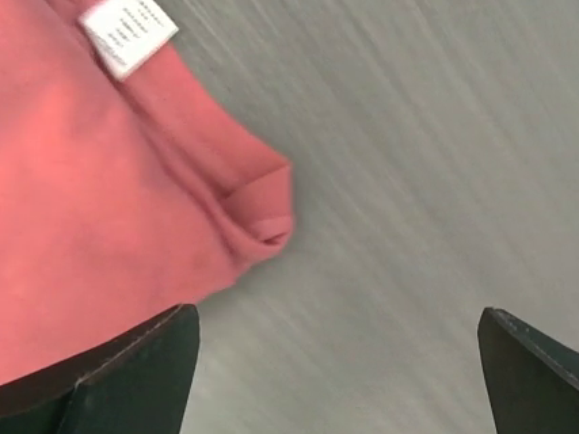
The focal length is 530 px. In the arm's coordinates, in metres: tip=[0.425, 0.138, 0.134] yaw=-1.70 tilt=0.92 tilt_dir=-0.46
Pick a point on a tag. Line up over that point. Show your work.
Tag: at (125, 25)
Spot straight below the gripper: (246, 287)
Gap right in the image ≈ -0.055 m
Gap up in the image ≈ 0.112 m
Image right, in the arm's axes = (cos(yaw), sin(yaw)) = (cos(-1.70), sin(-1.70)) = (-0.129, -0.992)
Image up, in the arm's axes = (-sin(yaw), cos(yaw)) = (0.992, -0.129)
Move = gap right × image right + gap up × image up = -0.055 × (-0.129, -0.992) + 0.112 × (0.992, -0.129) = (0.118, 0.040) m
Goal = tip + move = (0.425, 0.138) + (0.118, 0.040) = (0.543, 0.178) m
Length of the move = √(0.118² + 0.040²) = 0.125 m
Lined up already (within 0.02 m)? 0.125 ≥ 0.02, so no
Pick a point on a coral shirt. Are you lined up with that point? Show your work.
Coral shirt: at (83, 201)
Spot straight below the gripper: (246, 287)
Gap right in the image ≈ -0.071 m
Gap up in the image ≈ 0.038 m
Image right, in the arm's axes = (cos(yaw), sin(yaw)) = (cos(-1.70), sin(-1.70)) = (-0.129, -0.992)
Image up, in the arm's axes = (-sin(yaw), cos(yaw)) = (0.992, -0.129)
Move = gap right × image right + gap up × image up = -0.071 × (-0.129, -0.992) + 0.038 × (0.992, -0.129) = (0.047, 0.066) m
Goal = tip + move = (0.425, 0.138) + (0.047, 0.066) = (0.472, 0.204) m
Length of the move = √(0.047² + 0.066²) = 0.081 m
Lined up (within 0.02 m)? 0.081 ≥ 0.02, so no
